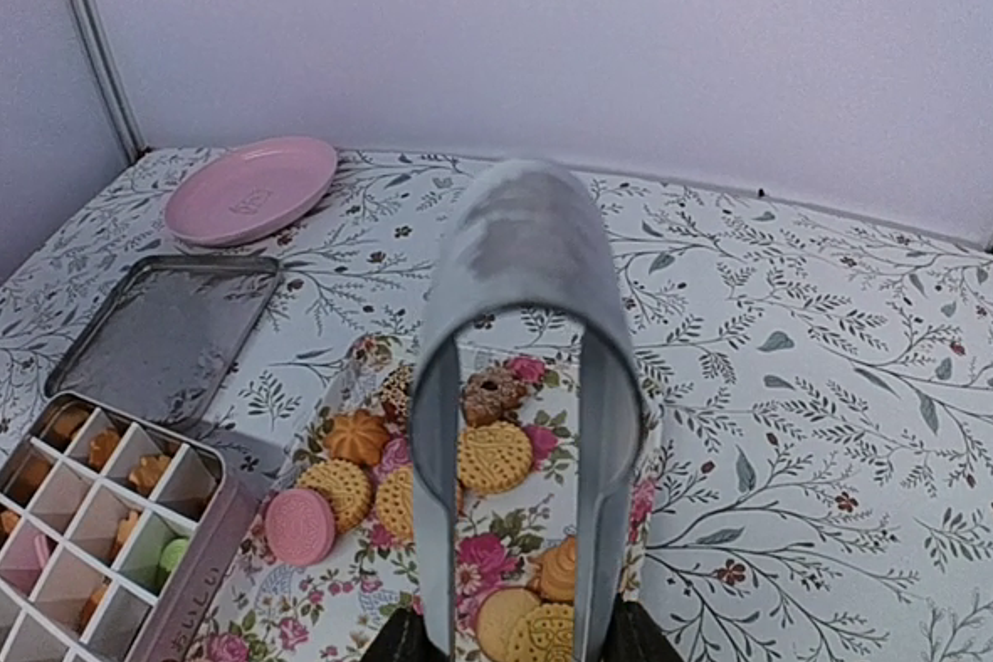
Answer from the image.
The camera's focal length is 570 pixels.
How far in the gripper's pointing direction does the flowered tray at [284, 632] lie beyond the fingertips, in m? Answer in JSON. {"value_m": 0.106}
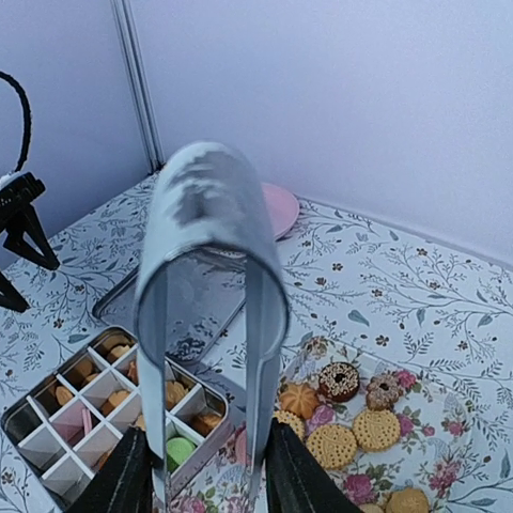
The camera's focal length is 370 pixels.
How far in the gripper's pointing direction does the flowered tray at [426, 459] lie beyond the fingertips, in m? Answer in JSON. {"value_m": 0.093}
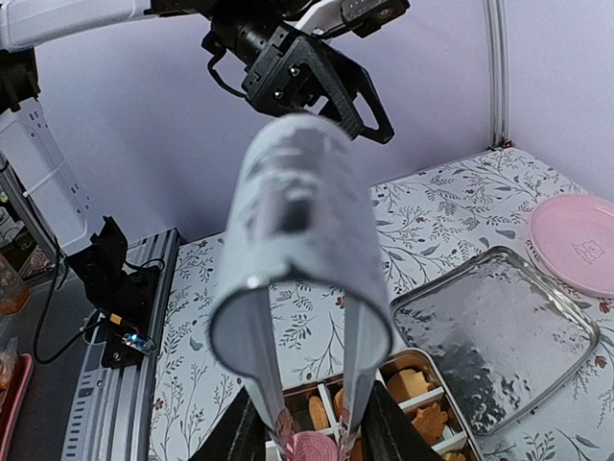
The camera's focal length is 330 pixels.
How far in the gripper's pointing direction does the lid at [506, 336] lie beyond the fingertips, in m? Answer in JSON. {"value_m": 0.144}
